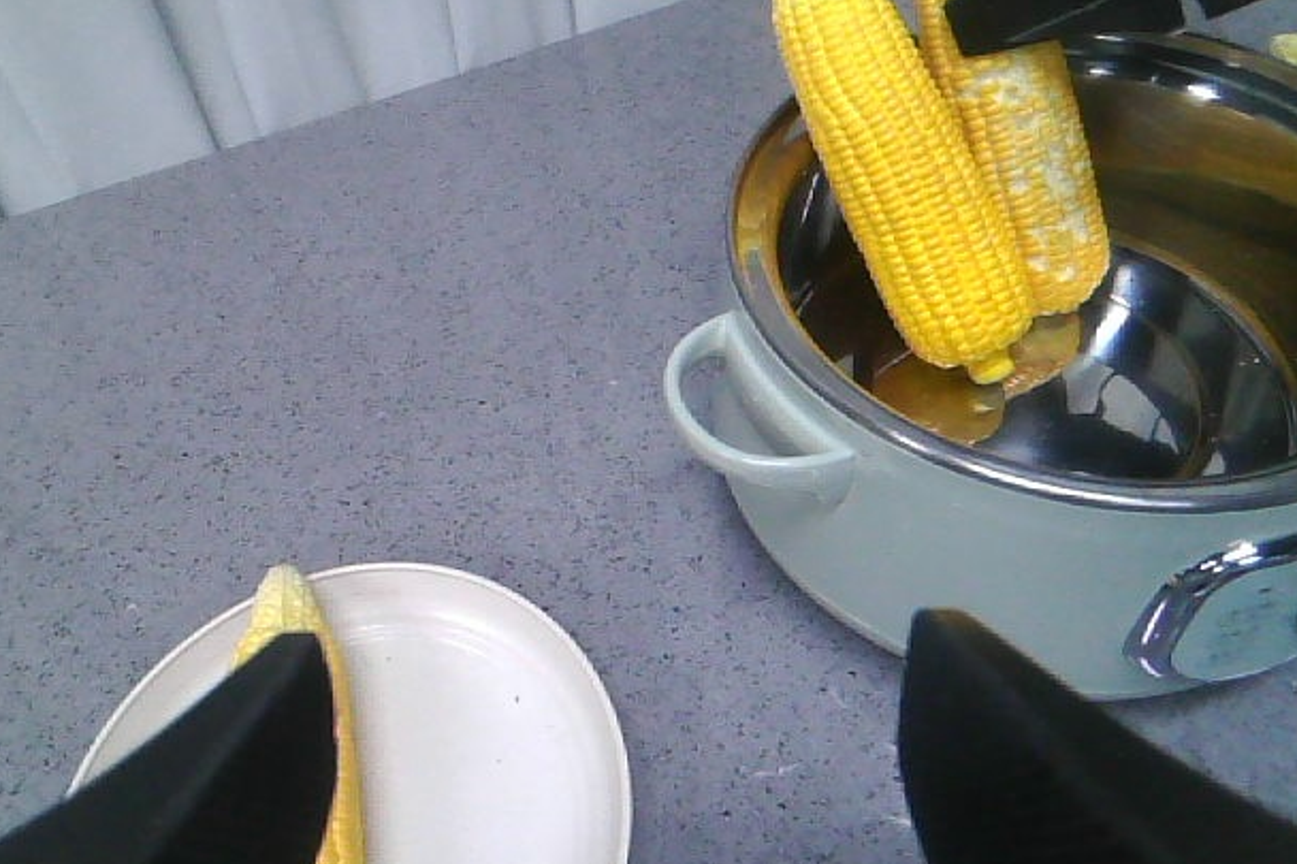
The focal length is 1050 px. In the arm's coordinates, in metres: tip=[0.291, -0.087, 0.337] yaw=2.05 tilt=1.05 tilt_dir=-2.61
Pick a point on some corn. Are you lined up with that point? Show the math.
Corn: pixel (1012, 97)
Where the gripper would land if lowered vertically: below the image
Error right in the image ≈ 0.134 m
Error up in the image ≈ 0.278 m
Image right, in the arm's axes = (cos(yaw), sin(yaw)) = (cos(2.05), sin(2.05)) = (-0.461, 0.887)
Image up, in the arm's axes = (-sin(yaw), cos(yaw)) = (-0.887, -0.461)
Move = error right × image right + error up × image up = 0.134 × (-0.461, 0.887) + 0.278 × (-0.887, -0.461) = (-0.308, -0.009) m
Goal = tip + move = (0.291, -0.087) + (-0.308, -0.009) = (-0.017, -0.096) m
Distance to move = √((-0.308)² + (-0.009)²) = 0.308 m
Lined up (within 0.02 m)? 0.308 ≥ 0.02, so no
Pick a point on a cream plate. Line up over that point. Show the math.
Cream plate: pixel (485, 720)
Where the gripper would land if lowered vertically: below the image
Error right in the image ≈ -0.069 m
Error up in the image ≈ 0.107 m
Image right, in the arm's axes = (cos(yaw), sin(yaw)) = (cos(2.05), sin(2.05)) = (-0.461, 0.887)
Image up, in the arm's axes = (-sin(yaw), cos(yaw)) = (-0.887, -0.461)
Move = error right × image right + error up × image up = -0.069 × (-0.461, 0.887) + 0.107 × (-0.887, -0.461) = (-0.063, -0.111) m
Goal = tip + move = (0.291, -0.087) + (-0.063, -0.111) = (0.228, -0.198) m
Distance to move = √((-0.063)² + (-0.111)²) = 0.128 m
Lined up before the move (within 0.02 m)? 0.128 ≥ 0.02, so no
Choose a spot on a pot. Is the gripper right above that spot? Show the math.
Pot: pixel (1125, 523)
Where the gripper would land if lowered vertically: below the image
Error right in the image ≈ 0.129 m
Error up in the image ≈ 0.107 m
Image right, in the arm's axes = (cos(yaw), sin(yaw)) = (cos(2.05), sin(2.05)) = (-0.461, 0.887)
Image up, in the arm's axes = (-sin(yaw), cos(yaw)) = (-0.887, -0.461)
Move = error right × image right + error up × image up = 0.129 × (-0.461, 0.887) + 0.107 × (-0.887, -0.461) = (-0.154, 0.065) m
Goal = tip + move = (0.291, -0.087) + (-0.154, 0.065) = (0.137, -0.022) m
Distance to move = √((-0.154)² + 0.065²) = 0.167 m
Lined up (within 0.02 m)? 0.167 ≥ 0.02, so no
